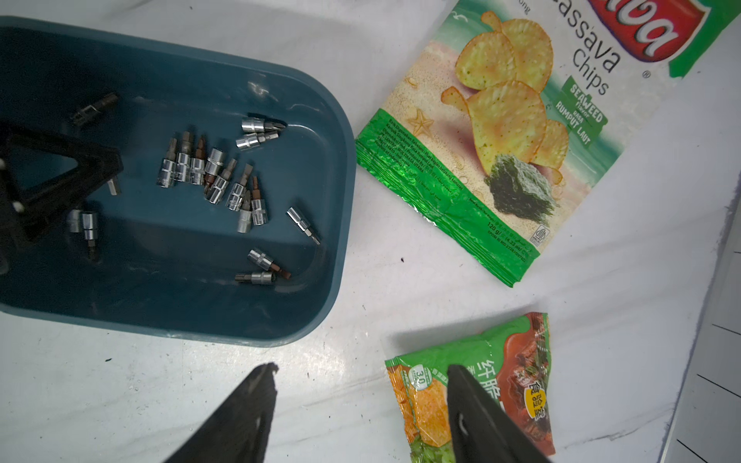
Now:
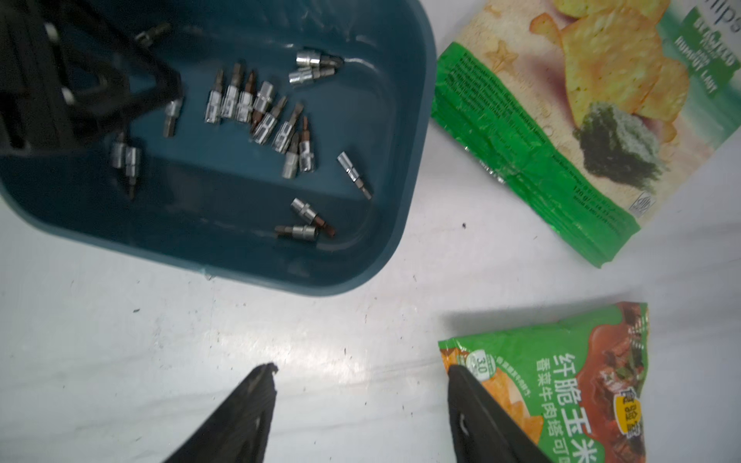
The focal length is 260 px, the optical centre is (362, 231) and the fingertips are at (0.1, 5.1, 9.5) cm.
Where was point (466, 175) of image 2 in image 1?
[401, 218]
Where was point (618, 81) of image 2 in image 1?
[516, 138]
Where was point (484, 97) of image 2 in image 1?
[409, 155]
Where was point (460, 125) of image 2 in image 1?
[392, 178]
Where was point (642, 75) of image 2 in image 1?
[532, 133]
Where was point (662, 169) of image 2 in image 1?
[554, 205]
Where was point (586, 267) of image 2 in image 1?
[502, 286]
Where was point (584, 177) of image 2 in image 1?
[495, 215]
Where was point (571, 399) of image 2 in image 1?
[493, 395]
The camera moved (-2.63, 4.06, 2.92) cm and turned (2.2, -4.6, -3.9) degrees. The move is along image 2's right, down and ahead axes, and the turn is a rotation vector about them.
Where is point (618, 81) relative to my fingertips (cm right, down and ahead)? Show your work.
Match in image 1: (516, 138)
Lens distortion: small
Corrected for the turn = (516, 138) rotated by (-2.2, 4.6, 3.9) degrees = (549, 156)
Disparity in y = 156 - 81 = 75 px
Pixels from centre = 156 - 231 = -75 px
Depth = (focal length · move down - pixels from centre · move ahead) / disparity = (260 · 4.06 - (-75) · 2.92) / 75 = (1055.6 - (-219)) / 75 = 1274.6 / 75 = 17.0 cm
Right of the camera ≈ 16.8 cm
Down from the camera ≈ -9.1 cm
From the fingertips = (right, down, depth) - fingertips = (16.8, -9.1, 17.0) - (0.1, 5.1, 9.5) = (16.7, -14.2, 7.5) cm
Between the fingers? no
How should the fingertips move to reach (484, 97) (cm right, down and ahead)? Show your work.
Match in image 1: (409, 155)
Lens distortion: small
Corrected for the turn = (409, 155) rotated by (-2.2, 4.6, 3.9) degrees = (435, 169)
Disparity in y = 169 - 97 = 72 px
Pixels from centre = 169 - 231 = -62 px
Depth = (focal length · move down - pixels from centre · move ahead) / disparity = (260 · 4.06 - (-62) · 2.92) / 72 = (1055.6 - (-181.04)) / 72 = 1236.64 / 72 = 17.2 cm
Right of the camera ≈ 8.1 cm
Down from the camera ≈ -8.3 cm
From the fingertips = (right, down, depth) - fingertips = (8.1, -8.3, 17.2) - (0.1, 5.1, 9.5) = (8.0, -13.4, 7.7) cm
Between the fingers? no
